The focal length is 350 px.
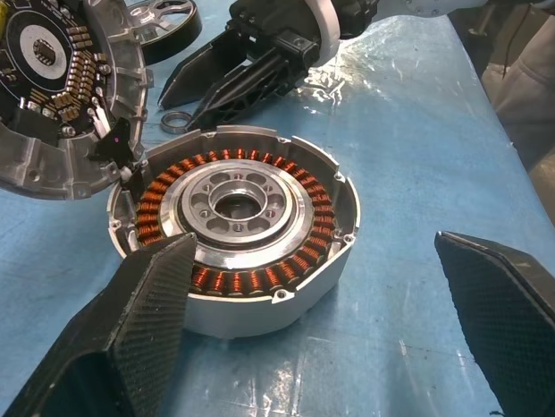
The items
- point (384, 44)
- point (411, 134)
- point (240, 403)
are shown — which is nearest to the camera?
point (240, 403)

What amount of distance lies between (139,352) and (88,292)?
89 millimetres

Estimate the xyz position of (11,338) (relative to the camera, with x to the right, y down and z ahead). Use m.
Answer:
(-0.095, 0.046, 0.123)

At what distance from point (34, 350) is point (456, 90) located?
338mm

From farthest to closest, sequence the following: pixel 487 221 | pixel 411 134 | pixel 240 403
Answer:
pixel 411 134 > pixel 487 221 > pixel 240 403

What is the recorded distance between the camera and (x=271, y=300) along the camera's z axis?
0.346 ft

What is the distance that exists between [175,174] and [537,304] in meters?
0.130

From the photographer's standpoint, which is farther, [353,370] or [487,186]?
[487,186]

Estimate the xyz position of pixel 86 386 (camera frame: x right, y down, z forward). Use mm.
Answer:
(-31, 29, 56)

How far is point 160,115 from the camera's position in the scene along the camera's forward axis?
225mm

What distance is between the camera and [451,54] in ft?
1.204

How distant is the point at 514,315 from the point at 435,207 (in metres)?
0.136

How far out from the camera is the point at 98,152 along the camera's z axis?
0.402ft

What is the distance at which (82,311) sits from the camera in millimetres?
64

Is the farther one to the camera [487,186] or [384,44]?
[384,44]

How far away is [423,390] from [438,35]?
412 mm

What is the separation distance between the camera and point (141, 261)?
75 millimetres

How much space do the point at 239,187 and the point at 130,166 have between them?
0.043 meters

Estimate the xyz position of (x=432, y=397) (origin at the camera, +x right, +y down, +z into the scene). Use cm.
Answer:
(5.5, 6.8, 12.3)

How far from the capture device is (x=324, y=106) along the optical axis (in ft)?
0.852

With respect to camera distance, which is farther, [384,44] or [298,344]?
[384,44]

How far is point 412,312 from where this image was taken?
146mm

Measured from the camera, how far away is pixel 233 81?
0.679 ft
